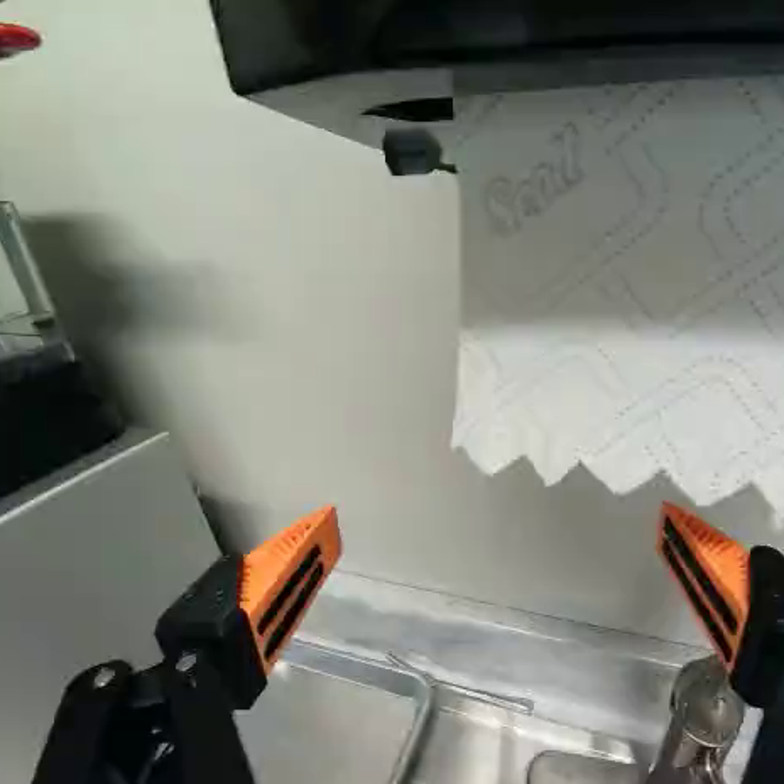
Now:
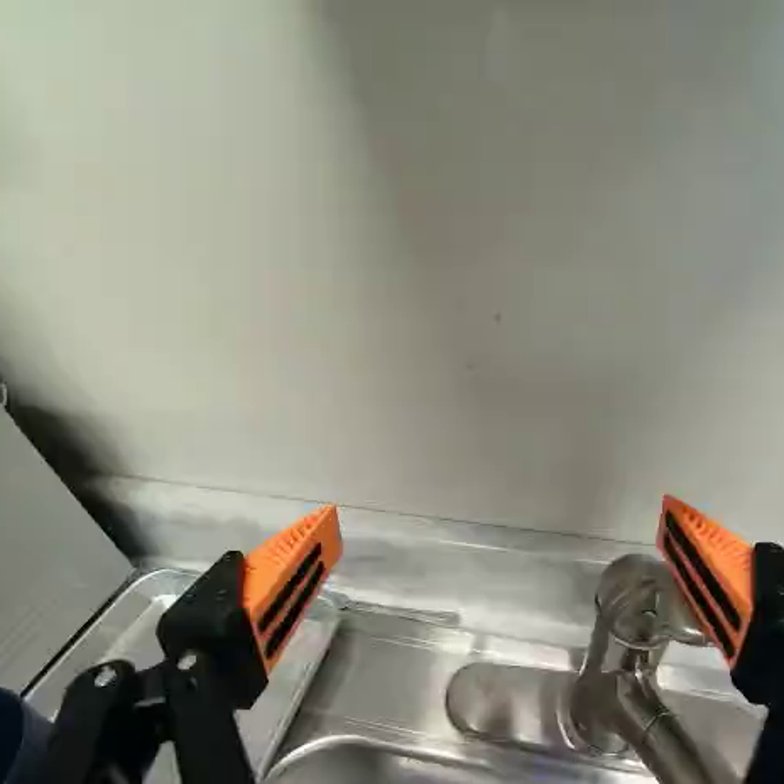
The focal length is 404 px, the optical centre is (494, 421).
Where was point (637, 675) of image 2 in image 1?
[708, 769]
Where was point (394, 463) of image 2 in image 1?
[490, 562]
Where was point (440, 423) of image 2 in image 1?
[533, 533]
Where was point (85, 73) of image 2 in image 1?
[318, 293]
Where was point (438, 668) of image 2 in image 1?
[518, 751]
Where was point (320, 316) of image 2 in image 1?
[452, 451]
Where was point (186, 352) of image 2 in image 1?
[341, 467]
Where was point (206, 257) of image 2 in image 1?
[376, 407]
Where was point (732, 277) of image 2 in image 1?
hidden
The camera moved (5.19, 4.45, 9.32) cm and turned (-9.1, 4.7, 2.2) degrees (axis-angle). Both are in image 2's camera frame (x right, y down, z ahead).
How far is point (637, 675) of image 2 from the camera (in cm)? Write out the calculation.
Match in image 1: (708, 769)
Lens distortion: too large to triangulate
Depth ≈ 23.9 cm
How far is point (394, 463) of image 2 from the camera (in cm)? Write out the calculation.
Match in image 1: (490, 562)
Lens distortion: small
Corrected for the turn = (490, 562) rotated by (9.1, -4.7, -2.2) degrees = (462, 494)
Disparity in x = 462 − 394 = 68 px
Pixels from centre = 462 − 494 = -32 px
Depth = (focal length × move right − pixels from centre × move ahead) ÷ disparity = (404 × 5.19 − (-32) × 9.32) ÷ 68 = (2096.76 − (-298.24)) ÷ 68 = 2395 ÷ 68 = 35.2 cm
